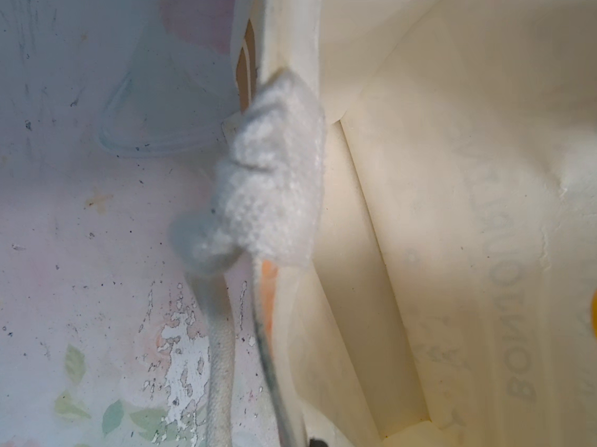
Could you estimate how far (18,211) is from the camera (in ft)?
0.996

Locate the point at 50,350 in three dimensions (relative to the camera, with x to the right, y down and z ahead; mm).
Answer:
(-207, 100, 294)

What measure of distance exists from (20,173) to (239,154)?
0.327 metres

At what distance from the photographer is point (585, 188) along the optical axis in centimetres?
17.8

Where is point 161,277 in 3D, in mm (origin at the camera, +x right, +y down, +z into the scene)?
(-123, 46, 319)

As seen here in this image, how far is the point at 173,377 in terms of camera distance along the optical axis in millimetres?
310

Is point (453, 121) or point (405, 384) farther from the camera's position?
point (405, 384)

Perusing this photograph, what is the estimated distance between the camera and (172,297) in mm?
318

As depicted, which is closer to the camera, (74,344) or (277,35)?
(277,35)

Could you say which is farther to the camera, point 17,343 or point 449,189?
point 17,343

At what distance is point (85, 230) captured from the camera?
12.28 inches

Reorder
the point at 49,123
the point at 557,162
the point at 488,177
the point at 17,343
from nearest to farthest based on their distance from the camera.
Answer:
the point at 557,162 < the point at 488,177 < the point at 17,343 < the point at 49,123

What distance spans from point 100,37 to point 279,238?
0.359m

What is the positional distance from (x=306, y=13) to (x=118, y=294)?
11.80 inches

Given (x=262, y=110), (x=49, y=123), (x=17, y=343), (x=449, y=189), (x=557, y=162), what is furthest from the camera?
(x=49, y=123)

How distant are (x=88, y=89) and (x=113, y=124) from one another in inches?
1.41

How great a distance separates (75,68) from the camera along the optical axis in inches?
12.92

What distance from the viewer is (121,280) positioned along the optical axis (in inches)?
12.28

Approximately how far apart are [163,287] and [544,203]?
0.965 ft

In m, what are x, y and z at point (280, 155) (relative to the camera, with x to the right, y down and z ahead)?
(-0.004, -0.012, 0.071)

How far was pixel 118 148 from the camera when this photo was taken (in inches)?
12.83

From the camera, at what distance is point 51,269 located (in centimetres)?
30.3

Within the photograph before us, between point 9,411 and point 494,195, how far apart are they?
394 millimetres
